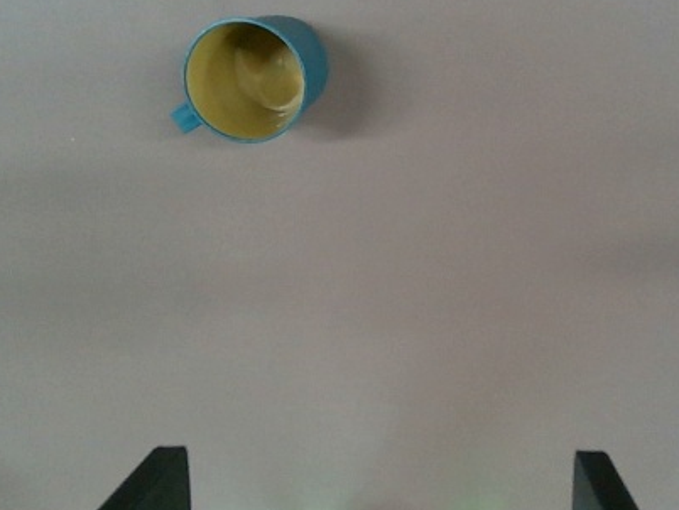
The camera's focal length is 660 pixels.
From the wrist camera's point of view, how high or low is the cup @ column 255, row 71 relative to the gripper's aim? up 14.0 centimeters
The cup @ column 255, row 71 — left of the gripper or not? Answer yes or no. yes
